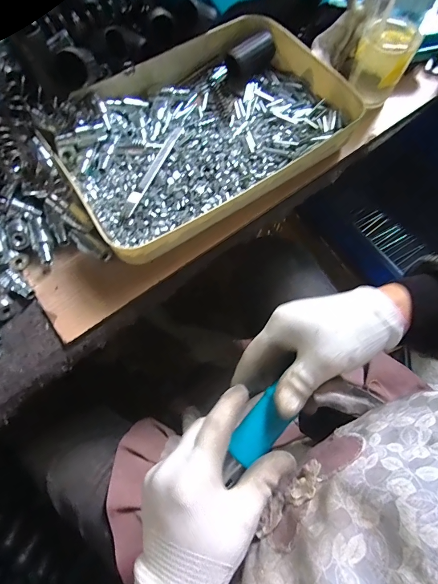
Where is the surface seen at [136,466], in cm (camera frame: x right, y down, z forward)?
(-10.8, 22.8, 43.3)

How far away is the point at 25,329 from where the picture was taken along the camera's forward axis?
336 mm

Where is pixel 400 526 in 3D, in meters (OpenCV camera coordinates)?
(0.096, 0.125, 0.176)

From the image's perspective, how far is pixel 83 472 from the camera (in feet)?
1.399

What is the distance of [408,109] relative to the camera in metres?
0.443

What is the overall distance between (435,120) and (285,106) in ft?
1.413

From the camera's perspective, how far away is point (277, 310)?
0.908 feet

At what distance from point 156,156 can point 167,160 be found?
1.6cm

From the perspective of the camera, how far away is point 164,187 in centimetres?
35.1

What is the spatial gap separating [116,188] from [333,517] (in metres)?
0.340

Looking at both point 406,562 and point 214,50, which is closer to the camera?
point 406,562

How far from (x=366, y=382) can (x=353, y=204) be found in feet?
2.100

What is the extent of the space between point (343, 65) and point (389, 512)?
0.491 metres

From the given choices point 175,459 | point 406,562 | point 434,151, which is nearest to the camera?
point 406,562

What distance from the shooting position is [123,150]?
374 mm

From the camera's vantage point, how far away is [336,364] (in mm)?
238

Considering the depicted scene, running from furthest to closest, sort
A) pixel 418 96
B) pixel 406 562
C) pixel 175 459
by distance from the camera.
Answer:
pixel 418 96 → pixel 175 459 → pixel 406 562

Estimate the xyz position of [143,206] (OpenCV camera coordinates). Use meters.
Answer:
(-0.077, -0.088, 0.341)

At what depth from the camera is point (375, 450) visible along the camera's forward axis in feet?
0.725

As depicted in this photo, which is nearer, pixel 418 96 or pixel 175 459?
pixel 175 459

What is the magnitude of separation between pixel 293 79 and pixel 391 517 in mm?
471

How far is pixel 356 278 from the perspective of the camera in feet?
2.316

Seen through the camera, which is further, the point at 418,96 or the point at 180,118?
the point at 418,96
